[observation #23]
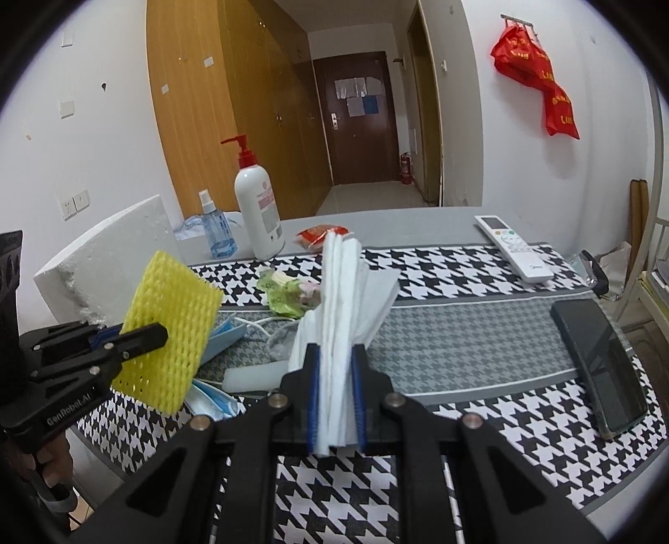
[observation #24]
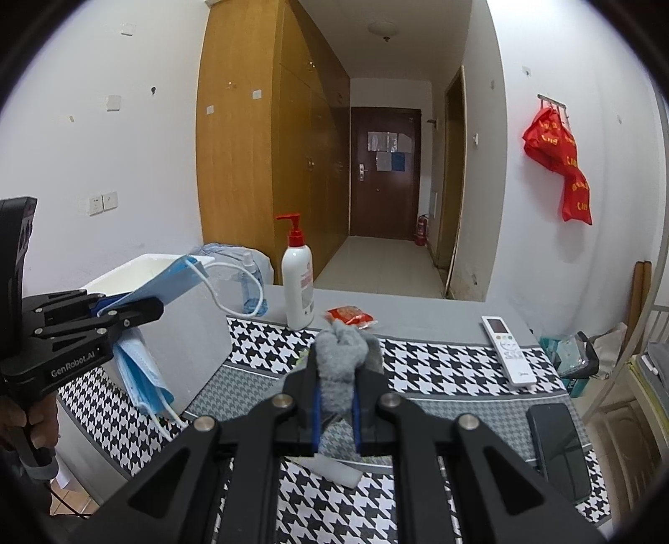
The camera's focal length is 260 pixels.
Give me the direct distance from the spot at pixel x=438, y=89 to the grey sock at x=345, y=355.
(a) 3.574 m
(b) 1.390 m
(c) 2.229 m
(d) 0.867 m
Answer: a
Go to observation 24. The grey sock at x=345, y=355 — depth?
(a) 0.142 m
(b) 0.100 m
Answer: b
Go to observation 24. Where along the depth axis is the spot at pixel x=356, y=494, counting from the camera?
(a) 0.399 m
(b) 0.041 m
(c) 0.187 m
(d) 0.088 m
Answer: c
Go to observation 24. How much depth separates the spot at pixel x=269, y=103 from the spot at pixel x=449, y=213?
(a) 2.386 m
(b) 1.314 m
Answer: b
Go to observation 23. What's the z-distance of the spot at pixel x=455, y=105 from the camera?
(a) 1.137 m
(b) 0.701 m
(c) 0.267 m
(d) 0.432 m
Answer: a
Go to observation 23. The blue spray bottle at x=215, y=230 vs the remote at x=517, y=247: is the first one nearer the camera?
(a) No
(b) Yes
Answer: a
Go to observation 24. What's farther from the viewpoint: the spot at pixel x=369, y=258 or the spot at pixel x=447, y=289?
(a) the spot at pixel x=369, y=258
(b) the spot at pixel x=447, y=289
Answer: a
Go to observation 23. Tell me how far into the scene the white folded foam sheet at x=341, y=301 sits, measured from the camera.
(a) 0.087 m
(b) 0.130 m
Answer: b
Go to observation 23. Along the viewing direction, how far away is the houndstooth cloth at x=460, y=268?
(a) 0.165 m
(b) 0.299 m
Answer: b
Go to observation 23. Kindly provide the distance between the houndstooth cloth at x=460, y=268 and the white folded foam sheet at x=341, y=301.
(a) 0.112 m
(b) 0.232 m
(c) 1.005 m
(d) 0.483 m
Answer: b
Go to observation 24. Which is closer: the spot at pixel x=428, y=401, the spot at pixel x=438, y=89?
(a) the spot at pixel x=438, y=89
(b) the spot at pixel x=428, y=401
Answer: b
